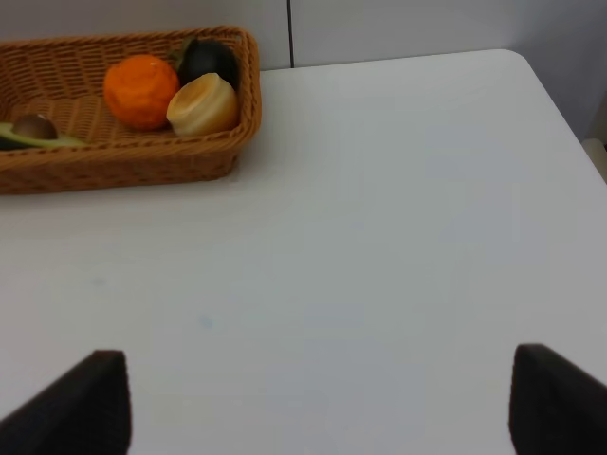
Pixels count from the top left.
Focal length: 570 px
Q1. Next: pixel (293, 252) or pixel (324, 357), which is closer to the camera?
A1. Pixel (324, 357).

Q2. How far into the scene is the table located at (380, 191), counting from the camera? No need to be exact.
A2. 51 cm.

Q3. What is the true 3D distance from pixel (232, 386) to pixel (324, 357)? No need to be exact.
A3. 7 cm.

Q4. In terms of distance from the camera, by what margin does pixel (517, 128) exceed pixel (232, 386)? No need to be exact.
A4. 16 cm.

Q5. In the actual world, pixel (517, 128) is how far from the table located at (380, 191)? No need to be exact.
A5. 16 cm.

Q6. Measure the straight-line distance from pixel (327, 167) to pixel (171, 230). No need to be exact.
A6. 16 cm.

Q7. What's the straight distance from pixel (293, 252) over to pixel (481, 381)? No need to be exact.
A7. 17 cm.

